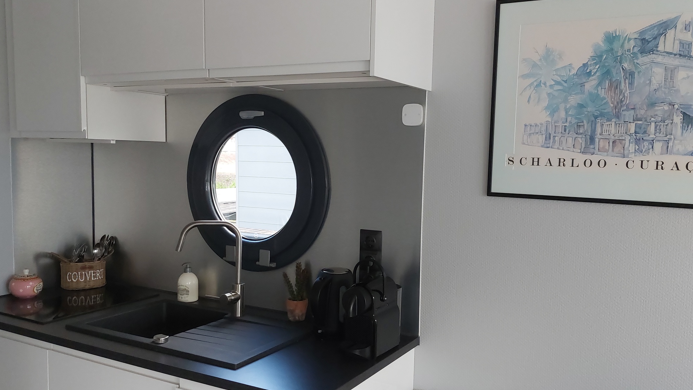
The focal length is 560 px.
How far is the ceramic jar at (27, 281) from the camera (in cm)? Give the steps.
Edges: (8, 284), (43, 284)
Physical size ≈ 14.5 cm
Size in pixels = 43 − 8 = 35 px
Distance from the camera = focal length × physical size ÷ size in pixels = 560 × 14.5 ÷ 35 = 232.0 cm
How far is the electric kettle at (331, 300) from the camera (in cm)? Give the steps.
Edges: (336, 266), (321, 332)
Physical size ≈ 23.7 cm
Size in pixels = √((336 − 321)² + (332 − 266)²) = 68 px
Distance from the camera = focal length × physical size ÷ size in pixels = 560 × 23.7 ÷ 68 = 195.2 cm
